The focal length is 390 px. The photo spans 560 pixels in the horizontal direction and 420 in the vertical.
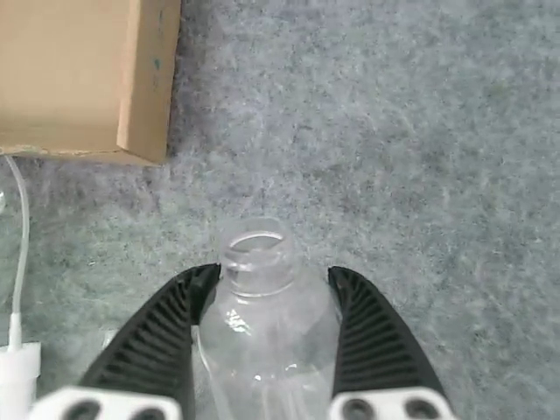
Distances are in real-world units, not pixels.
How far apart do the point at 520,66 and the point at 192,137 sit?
188mm

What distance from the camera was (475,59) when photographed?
0.221m

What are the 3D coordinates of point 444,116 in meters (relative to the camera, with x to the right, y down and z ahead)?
(0.087, -0.052, 0.221)

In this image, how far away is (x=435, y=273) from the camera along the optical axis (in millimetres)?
219

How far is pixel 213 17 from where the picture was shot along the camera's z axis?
0.746 ft

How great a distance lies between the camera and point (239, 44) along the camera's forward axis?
0.226 m

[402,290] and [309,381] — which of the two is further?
[402,290]

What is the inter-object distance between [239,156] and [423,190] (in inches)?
4.17

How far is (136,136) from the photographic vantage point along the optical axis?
0.181 meters

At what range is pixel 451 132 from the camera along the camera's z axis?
0.723 ft

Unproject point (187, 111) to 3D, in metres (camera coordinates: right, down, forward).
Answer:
(-0.058, -0.057, 0.227)

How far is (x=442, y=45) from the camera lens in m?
0.222

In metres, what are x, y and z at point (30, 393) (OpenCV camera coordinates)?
(-0.147, 0.104, 0.223)

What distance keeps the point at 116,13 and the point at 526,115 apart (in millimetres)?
240

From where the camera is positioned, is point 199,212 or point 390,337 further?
point 199,212

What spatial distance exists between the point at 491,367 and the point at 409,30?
19.2 centimetres

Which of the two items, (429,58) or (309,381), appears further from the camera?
(429,58)

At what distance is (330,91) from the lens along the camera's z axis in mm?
225

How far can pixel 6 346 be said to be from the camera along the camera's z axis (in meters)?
0.230

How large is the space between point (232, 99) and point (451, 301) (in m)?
0.167

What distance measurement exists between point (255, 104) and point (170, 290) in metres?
0.142
